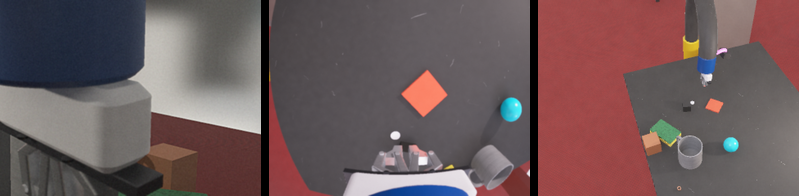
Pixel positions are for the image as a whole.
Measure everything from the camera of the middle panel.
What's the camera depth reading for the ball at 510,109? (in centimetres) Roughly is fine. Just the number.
21

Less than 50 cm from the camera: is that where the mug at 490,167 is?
Yes.

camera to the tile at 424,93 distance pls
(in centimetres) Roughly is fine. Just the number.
23

